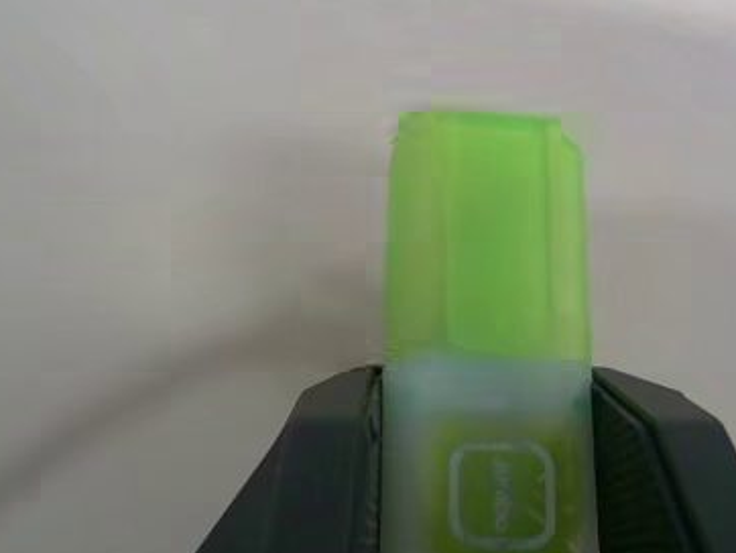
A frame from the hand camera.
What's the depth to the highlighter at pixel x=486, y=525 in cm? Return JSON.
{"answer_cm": 8.0}

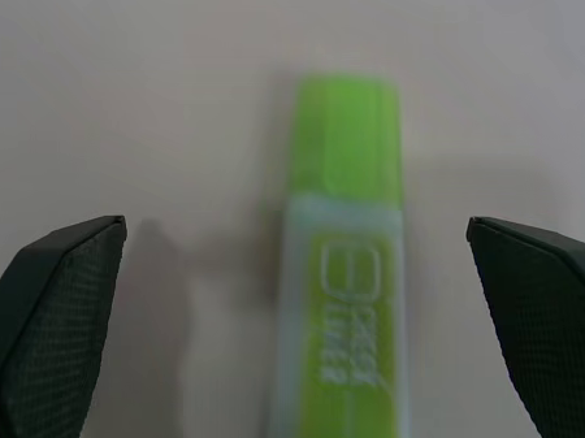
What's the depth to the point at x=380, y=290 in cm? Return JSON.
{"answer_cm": 9.8}

